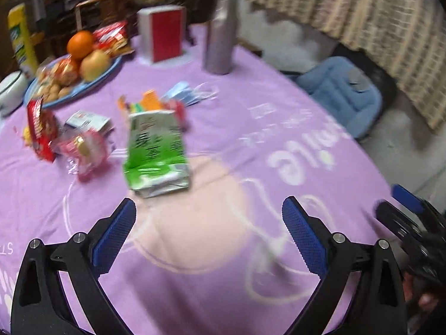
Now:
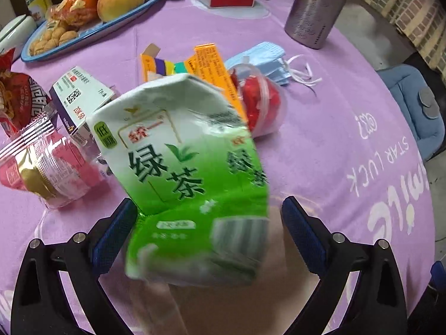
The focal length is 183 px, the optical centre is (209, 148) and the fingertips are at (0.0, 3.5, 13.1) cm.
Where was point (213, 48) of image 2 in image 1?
[153, 92]
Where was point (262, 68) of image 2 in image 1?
[176, 97]
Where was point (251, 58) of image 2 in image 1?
[171, 93]
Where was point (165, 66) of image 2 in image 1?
[131, 106]
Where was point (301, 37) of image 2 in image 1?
[212, 69]
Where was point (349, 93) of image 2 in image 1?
[249, 95]
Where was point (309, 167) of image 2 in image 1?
[212, 138]
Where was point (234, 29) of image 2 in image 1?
[170, 76]
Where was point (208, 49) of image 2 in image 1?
[150, 93]
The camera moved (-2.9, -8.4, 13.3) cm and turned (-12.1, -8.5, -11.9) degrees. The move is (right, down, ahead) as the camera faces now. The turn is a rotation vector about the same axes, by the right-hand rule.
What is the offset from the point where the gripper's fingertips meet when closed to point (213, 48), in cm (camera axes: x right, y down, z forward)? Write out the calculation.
Same point in image 1: (153, 92)
Lens distortion: too large to triangulate
Depth ≈ 14.2 cm
Right of the camera ≈ 0.3 cm
Down from the camera ≈ -8.7 cm
From the fingertips = (right, down, depth) − fingertips = (0.3, -8.7, 14.2) − (0.0, 3.5, 13.1) = (0.3, -12.2, 1.1) cm
Between the fingers? no
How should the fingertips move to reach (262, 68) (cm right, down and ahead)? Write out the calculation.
Same point in image 1: (176, 97)
Lens distortion: too large to triangulate
Depth ≈ 13.9 cm
Right of the camera ≈ 4.5 cm
Down from the camera ≈ -6.7 cm
From the fingertips = (right, down, depth) − fingertips = (4.5, -6.7, 13.9) − (0.0, 3.5, 13.1) = (4.5, -10.2, 0.8) cm
Between the fingers? no
